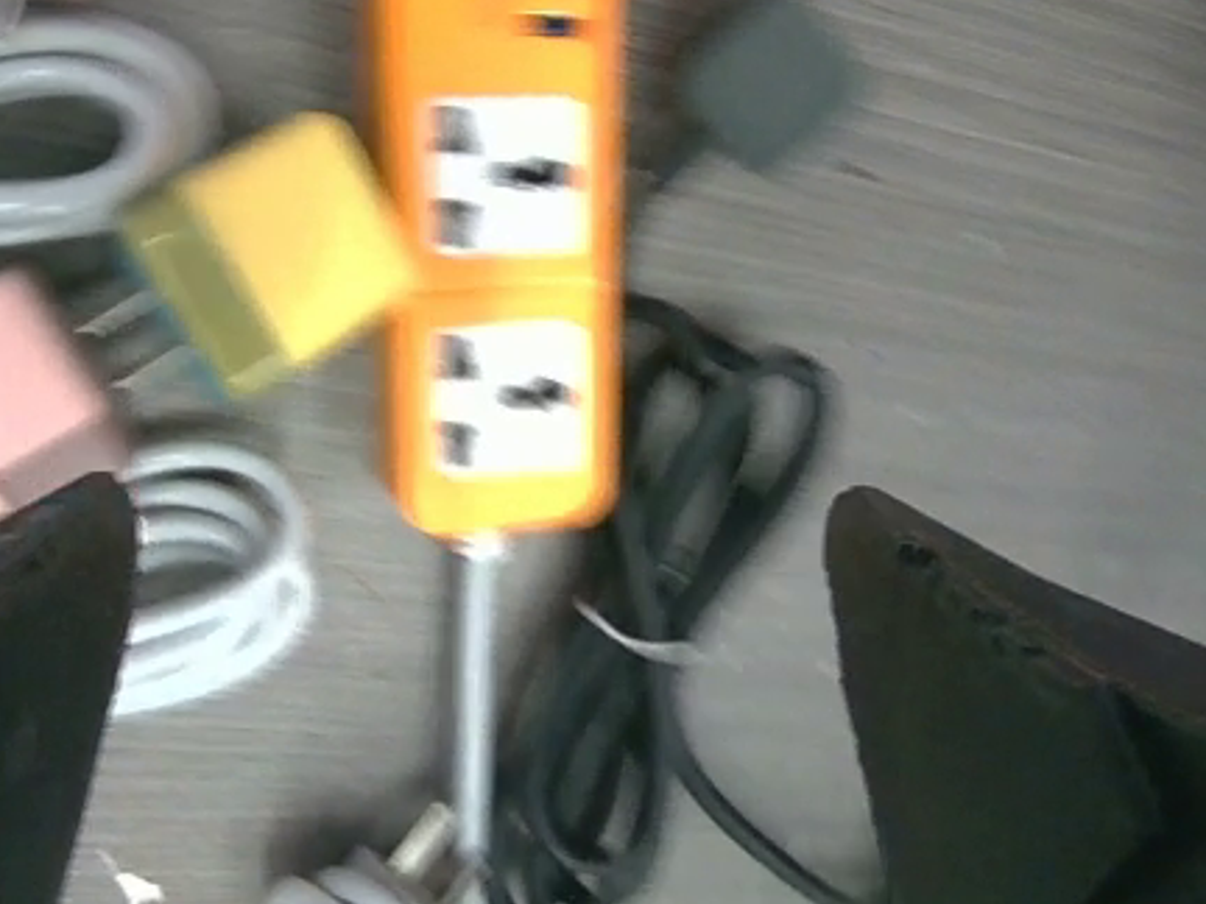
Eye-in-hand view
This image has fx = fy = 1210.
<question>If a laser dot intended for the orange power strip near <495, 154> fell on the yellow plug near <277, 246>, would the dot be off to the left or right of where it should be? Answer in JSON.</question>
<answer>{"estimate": "left"}</answer>
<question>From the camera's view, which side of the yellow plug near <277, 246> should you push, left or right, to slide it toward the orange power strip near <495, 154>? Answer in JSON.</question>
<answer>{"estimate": "left"}</answer>
